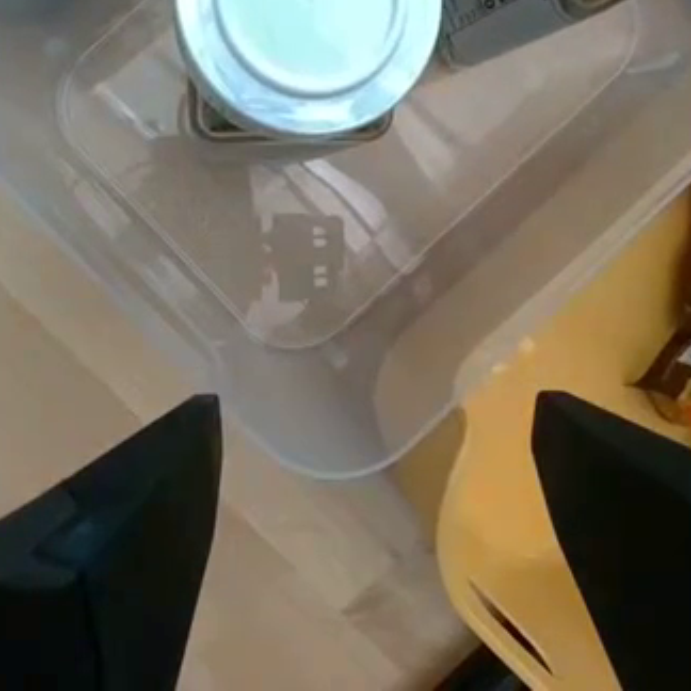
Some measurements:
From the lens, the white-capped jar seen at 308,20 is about 116 mm away.
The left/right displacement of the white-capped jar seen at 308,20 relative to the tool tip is 12 mm to the left.
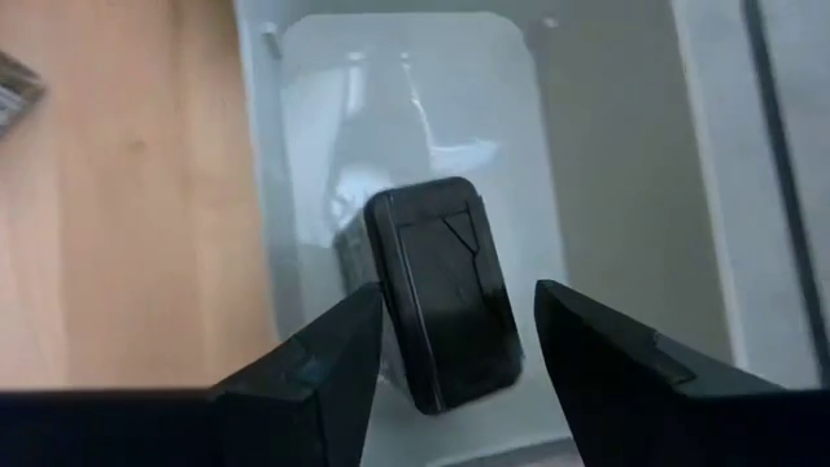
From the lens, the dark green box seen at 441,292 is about 108 mm away.
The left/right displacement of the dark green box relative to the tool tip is 4 mm to the left.
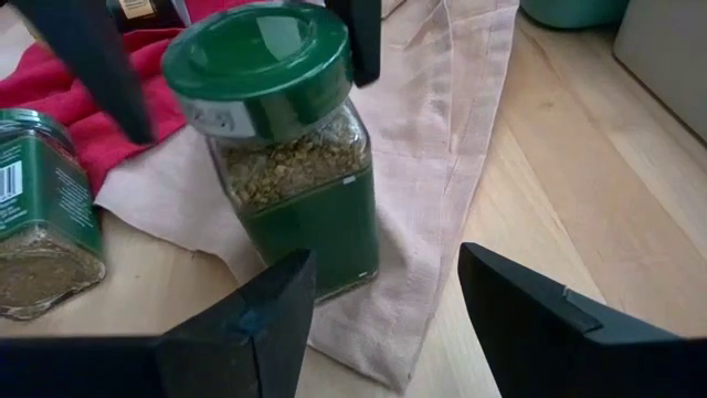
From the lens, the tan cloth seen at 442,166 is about 193 mm away.
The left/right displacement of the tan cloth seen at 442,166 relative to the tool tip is 36 mm to the right.
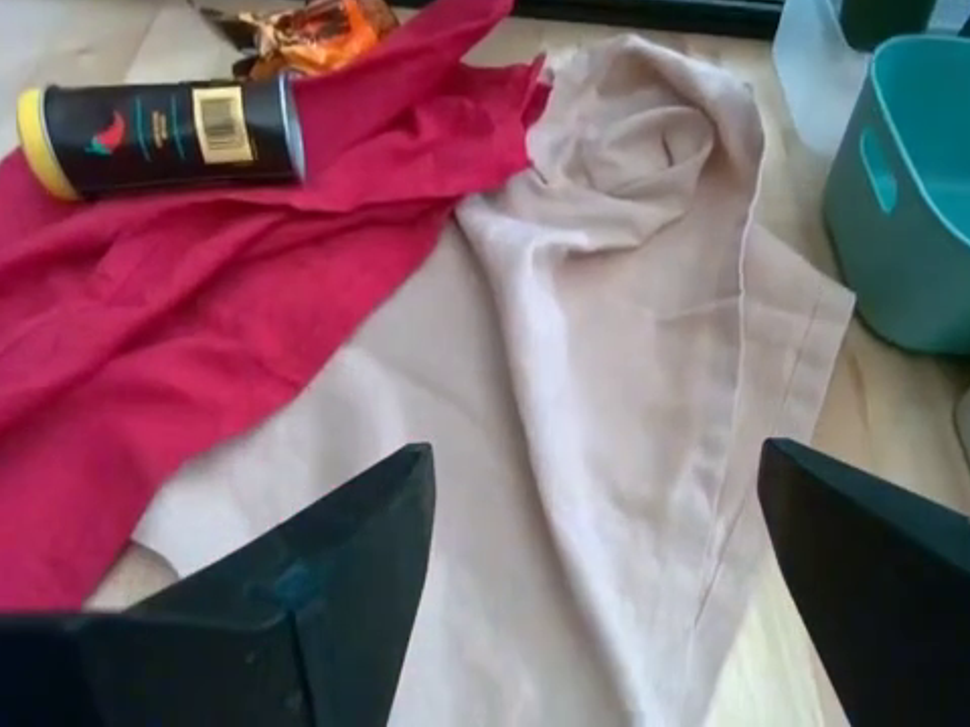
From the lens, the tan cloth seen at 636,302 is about 302 mm away.
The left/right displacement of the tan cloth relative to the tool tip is 34 mm to the right.
